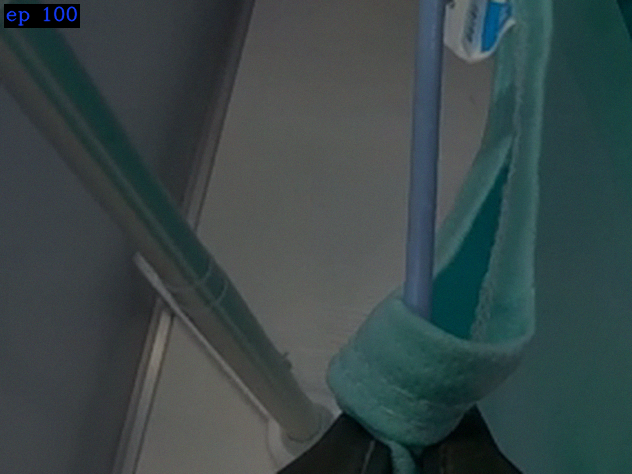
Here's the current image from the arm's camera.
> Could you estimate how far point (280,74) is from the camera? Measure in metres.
0.717
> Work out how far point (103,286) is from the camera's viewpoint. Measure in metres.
0.603
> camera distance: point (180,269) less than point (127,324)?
Yes
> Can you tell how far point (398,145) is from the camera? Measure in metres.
0.664
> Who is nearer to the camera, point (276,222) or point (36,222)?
point (36,222)
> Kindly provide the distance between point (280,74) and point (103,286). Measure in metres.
0.230
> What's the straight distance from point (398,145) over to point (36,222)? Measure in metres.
0.269
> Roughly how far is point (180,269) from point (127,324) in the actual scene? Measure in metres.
0.349
